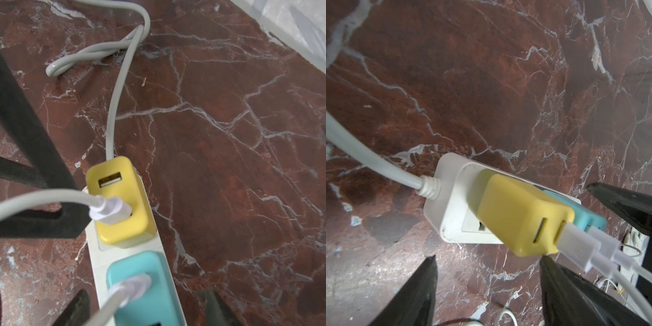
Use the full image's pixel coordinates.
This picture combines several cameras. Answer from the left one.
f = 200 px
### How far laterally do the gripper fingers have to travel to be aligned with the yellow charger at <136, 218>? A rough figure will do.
Left by 5mm.

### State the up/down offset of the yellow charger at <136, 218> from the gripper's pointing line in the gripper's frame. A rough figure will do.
Up by 30mm.

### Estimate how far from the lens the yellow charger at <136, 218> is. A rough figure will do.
96mm.

